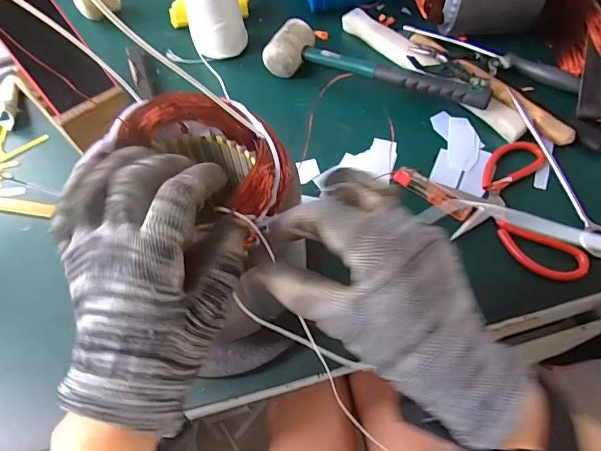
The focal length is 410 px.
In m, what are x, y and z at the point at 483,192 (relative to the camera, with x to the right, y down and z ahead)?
(0.197, -0.035, 0.444)

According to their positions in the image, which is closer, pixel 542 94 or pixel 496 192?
pixel 496 192

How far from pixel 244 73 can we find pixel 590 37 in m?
0.422

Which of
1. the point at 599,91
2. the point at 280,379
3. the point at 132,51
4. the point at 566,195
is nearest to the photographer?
the point at 280,379

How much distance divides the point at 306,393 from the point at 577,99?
0.488 m

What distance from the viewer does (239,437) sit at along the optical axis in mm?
975

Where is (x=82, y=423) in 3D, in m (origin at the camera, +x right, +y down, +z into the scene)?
(-0.102, 0.093, 0.196)

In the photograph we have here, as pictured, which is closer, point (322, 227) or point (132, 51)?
point (322, 227)

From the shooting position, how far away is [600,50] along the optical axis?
45.8cm

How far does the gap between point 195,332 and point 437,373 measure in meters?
0.120

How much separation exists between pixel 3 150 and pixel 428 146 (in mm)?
527

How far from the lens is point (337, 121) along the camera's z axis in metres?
0.515

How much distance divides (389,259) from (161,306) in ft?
0.363

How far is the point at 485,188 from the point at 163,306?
371mm

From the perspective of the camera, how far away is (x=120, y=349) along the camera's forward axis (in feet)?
0.629

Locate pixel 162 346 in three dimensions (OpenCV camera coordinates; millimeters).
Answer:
(-65, 57, 196)

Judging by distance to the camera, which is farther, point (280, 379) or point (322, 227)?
point (280, 379)

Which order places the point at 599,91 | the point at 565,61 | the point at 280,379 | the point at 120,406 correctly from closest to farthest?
the point at 120,406
the point at 280,379
the point at 599,91
the point at 565,61

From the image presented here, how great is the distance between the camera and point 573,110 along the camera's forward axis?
47.1cm

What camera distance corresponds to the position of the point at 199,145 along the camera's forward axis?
330 mm

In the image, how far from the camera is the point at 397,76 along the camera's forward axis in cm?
49.8

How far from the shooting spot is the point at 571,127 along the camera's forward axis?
1.496 feet

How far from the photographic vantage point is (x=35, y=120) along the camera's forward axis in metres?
0.571
